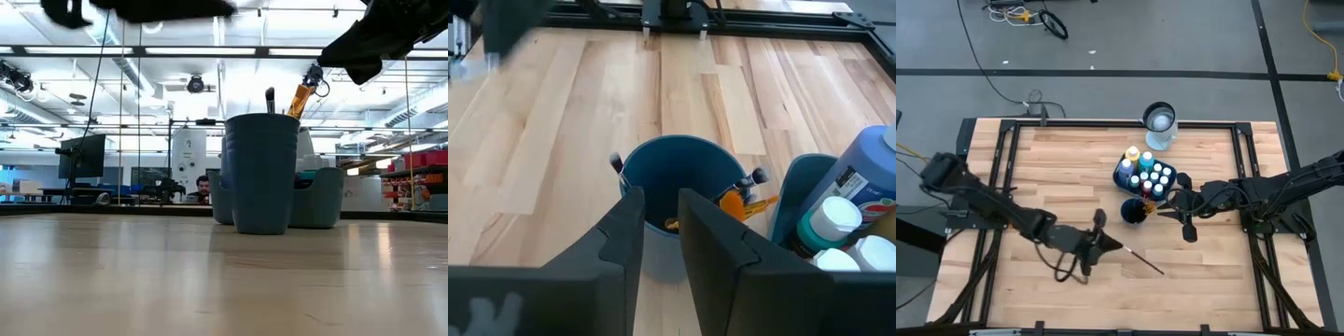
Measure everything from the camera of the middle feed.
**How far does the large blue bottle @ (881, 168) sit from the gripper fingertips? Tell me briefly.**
About 17.4 cm.

